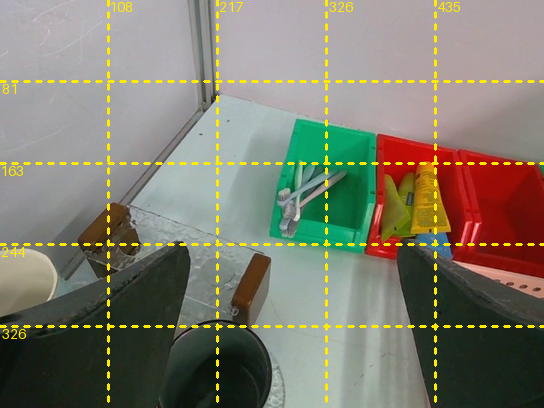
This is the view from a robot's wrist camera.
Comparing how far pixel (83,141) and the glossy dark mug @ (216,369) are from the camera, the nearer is the glossy dark mug @ (216,369).
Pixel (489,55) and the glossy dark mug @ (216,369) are 56.4 centimetres apart.
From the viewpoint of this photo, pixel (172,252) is 13.3 centimetres away.
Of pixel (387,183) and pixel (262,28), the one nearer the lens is pixel (387,183).
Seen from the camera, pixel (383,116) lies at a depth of 64.8 centimetres.
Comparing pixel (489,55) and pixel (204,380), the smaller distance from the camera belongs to pixel (204,380).
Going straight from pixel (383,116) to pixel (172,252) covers 59.5 centimetres.
